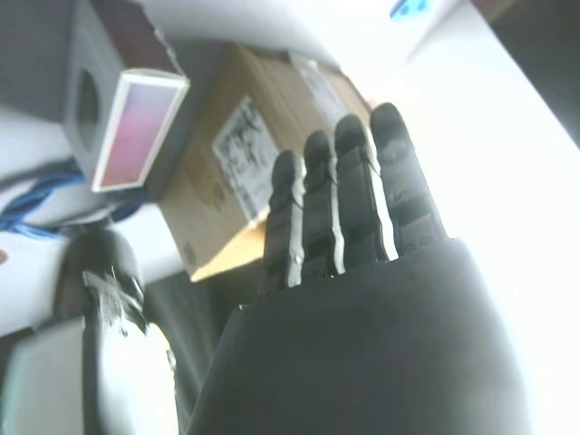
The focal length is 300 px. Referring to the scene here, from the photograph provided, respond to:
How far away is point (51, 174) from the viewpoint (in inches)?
10.84

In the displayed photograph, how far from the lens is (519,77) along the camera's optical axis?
1.179 ft

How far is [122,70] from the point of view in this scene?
0.517 feet

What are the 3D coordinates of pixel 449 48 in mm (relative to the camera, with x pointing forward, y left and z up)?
(403, -190, 249)

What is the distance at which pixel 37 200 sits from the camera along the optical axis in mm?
273

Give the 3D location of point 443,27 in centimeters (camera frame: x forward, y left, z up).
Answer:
(40.2, -18.1, 27.7)

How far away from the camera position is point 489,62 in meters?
0.38

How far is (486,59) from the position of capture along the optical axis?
378 millimetres

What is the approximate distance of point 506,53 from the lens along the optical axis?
36.4 cm

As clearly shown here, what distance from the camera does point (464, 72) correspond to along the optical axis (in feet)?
1.30

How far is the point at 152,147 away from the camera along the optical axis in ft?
0.74

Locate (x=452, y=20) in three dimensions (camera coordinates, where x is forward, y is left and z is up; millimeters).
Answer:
(393, -190, 282)
